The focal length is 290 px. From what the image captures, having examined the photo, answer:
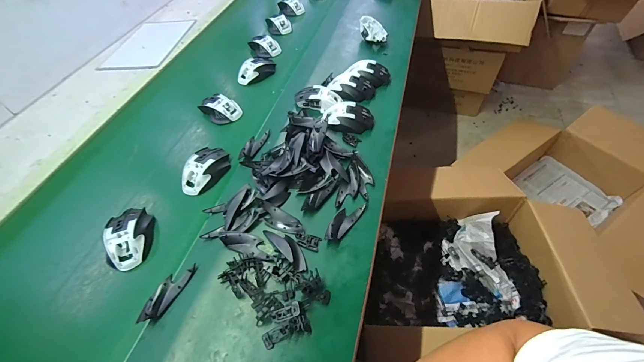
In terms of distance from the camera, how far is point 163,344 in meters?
0.40

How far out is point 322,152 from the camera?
1.917 feet

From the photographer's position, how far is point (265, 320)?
41.7 cm

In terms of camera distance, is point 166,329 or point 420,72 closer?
point 166,329

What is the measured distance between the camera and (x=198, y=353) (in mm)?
393

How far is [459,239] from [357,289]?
0.58m

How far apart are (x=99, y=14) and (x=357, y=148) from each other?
2.963ft

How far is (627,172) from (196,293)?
157.1 cm

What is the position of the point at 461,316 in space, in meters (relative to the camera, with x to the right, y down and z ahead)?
(0.382, 0.369, 0.785)

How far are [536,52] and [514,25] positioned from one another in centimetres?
66.6

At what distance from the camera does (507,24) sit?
110.8cm

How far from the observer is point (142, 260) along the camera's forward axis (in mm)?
487

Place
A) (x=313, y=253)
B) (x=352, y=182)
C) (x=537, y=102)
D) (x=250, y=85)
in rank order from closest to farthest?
(x=313, y=253)
(x=352, y=182)
(x=250, y=85)
(x=537, y=102)

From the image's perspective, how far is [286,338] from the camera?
406mm

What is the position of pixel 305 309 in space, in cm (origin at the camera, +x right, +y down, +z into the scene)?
(-2.4, 19.0, 42.4)

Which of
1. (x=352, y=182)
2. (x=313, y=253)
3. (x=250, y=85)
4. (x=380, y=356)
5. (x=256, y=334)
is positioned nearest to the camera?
(x=256, y=334)

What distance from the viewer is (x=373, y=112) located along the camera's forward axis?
0.67m

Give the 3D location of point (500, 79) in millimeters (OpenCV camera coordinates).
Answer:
(1100, -627, 1770)

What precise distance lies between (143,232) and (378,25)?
2.643 ft

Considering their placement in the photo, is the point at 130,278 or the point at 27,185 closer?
the point at 130,278

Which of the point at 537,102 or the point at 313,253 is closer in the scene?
the point at 313,253

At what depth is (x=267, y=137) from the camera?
63.4 cm

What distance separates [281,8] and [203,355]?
3.387 feet
